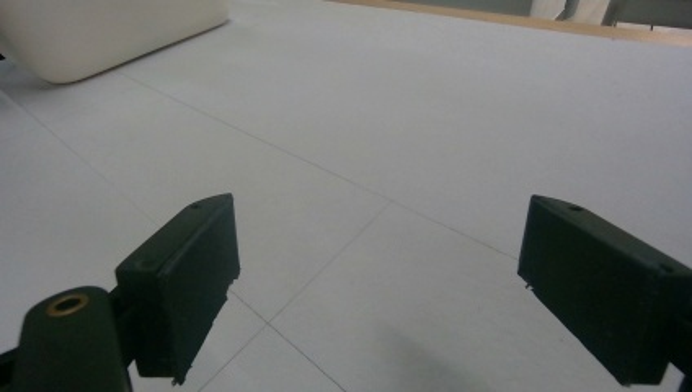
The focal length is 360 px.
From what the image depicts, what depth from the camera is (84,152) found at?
0.26 metres

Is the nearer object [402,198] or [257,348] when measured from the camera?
[257,348]

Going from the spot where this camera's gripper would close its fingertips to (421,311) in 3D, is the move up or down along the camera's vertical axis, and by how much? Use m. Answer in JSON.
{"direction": "down", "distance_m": 0.041}

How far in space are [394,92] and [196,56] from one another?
23.3cm

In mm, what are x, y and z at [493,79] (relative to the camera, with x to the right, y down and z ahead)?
(125, -99, 296)

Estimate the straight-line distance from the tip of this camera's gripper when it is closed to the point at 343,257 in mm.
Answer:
67

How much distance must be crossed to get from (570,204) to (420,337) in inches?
3.19

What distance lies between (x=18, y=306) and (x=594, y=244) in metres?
0.23

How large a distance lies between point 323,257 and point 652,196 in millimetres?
177

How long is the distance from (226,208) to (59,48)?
36.3 centimetres

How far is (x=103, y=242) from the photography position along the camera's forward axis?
19.5cm

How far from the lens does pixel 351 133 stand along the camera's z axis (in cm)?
25.5

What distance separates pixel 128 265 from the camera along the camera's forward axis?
0.213 ft

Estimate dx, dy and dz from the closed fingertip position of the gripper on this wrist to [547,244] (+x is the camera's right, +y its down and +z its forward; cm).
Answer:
(4.3, 0.4, -2.2)

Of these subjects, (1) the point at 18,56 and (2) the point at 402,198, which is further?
(1) the point at 18,56

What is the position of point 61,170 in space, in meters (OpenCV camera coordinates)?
(-0.201, -0.019, 0.249)

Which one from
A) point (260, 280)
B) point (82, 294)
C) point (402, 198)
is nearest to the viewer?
point (82, 294)

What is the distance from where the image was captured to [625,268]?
68 millimetres

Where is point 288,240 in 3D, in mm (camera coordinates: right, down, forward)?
(-30, 23, 186)

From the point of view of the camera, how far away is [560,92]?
27.2 cm

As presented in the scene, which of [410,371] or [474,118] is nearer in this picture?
[410,371]

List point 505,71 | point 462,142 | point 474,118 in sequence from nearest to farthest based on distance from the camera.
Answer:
point 462,142
point 474,118
point 505,71

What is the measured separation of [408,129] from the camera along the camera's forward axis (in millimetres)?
251

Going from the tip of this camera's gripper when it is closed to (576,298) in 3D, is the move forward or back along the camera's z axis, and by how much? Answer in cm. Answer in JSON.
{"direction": "back", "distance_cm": 3.2}

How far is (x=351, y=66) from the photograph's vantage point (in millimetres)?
339

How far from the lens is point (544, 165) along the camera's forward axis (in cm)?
21.3

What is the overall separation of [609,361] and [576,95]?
25.5cm
